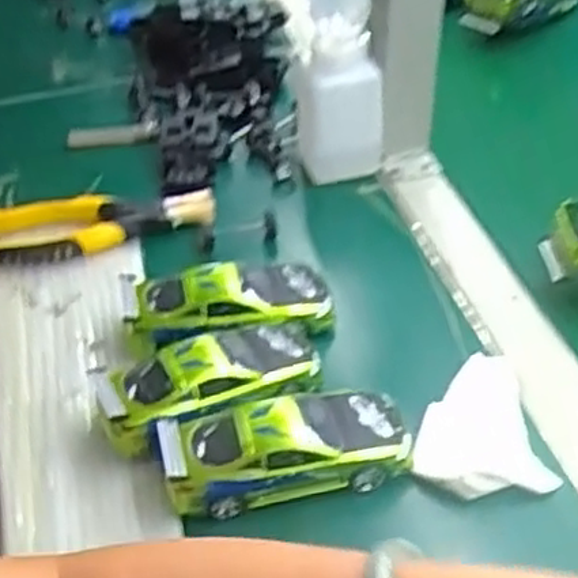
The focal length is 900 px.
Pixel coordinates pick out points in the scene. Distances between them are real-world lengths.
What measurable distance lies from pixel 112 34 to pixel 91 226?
350mm

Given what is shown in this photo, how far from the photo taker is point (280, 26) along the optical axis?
88.4 centimetres

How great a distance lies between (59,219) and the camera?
2.187ft

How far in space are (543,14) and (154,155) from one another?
410 mm

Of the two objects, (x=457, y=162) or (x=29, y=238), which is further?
(x=457, y=162)

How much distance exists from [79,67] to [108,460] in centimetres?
51.0

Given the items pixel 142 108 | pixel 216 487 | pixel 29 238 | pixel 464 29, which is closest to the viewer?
pixel 216 487

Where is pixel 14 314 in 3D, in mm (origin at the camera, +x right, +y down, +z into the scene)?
(-190, 17, 609)

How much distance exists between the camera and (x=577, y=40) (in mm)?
904

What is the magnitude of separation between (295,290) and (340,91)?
17.6 cm

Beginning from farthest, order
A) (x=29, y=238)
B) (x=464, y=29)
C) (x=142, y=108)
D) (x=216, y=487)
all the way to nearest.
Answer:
(x=464, y=29) → (x=142, y=108) → (x=29, y=238) → (x=216, y=487)

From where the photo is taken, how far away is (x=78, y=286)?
0.62m

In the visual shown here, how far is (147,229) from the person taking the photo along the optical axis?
66.4 centimetres

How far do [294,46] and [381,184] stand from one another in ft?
0.85

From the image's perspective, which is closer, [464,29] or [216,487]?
[216,487]

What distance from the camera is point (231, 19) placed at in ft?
2.75

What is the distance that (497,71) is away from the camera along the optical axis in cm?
91.7

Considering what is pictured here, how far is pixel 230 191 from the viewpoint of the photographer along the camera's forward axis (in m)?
0.74

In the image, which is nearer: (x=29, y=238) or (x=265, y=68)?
(x=29, y=238)

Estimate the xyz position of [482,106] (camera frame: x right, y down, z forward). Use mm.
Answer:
(186, -176, 929)

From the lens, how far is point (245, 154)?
2.441 ft

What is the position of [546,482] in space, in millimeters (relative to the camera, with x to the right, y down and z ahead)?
(133, 101, 475)

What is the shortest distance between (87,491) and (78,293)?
0.558ft
